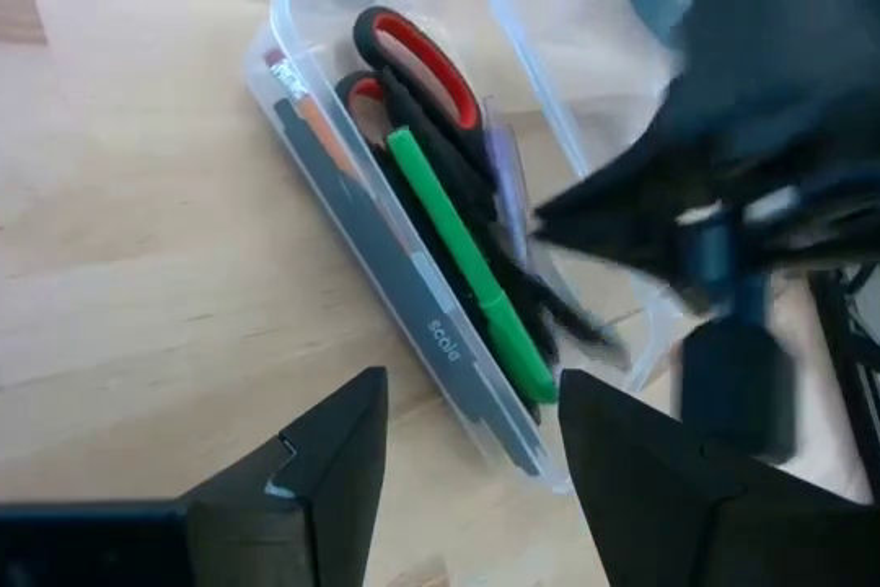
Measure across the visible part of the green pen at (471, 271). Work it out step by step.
Actual size ≈ 12.2 cm
Edge pixels: (393, 132), (546, 403)
Apparent size = √((546 - 393)² + (403 - 132)²) = 311 px
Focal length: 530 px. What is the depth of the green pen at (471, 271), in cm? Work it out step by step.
Distance = focal length · actual size / apparent size = 530 · 12.2 / 311 = 20.8 cm
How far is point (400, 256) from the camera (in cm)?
18.9
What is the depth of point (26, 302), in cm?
14.0
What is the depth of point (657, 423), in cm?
7.9
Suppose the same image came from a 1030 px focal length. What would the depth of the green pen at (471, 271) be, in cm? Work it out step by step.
Distance = focal length · actual size / apparent size = 1030 · 12.2 / 311 = 40.4 cm
